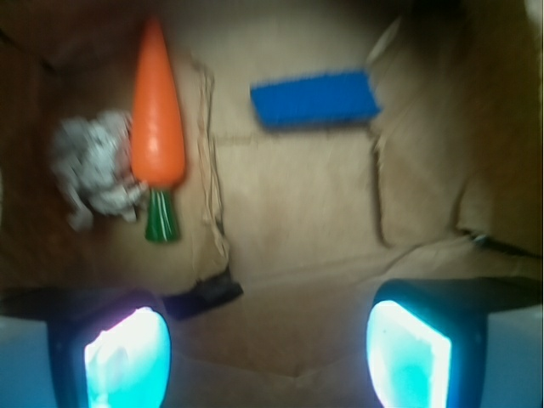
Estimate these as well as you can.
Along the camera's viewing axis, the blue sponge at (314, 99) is 6 inches out.
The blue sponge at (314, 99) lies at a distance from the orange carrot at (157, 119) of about 3 inches.
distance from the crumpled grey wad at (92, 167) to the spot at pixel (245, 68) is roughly 4 inches
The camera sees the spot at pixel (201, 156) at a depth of 7 inches.
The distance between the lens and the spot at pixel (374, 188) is 7 inches.
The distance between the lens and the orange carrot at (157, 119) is 6 inches.
